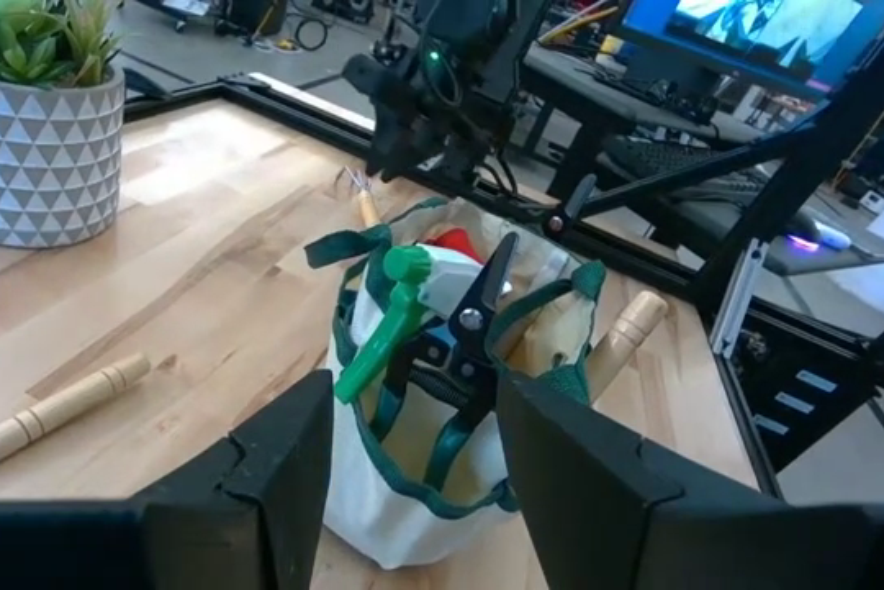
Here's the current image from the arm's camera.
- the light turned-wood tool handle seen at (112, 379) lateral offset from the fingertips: 16 cm to the left
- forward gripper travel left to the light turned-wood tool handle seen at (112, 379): 18 cm
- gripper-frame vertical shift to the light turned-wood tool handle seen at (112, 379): 9 cm down
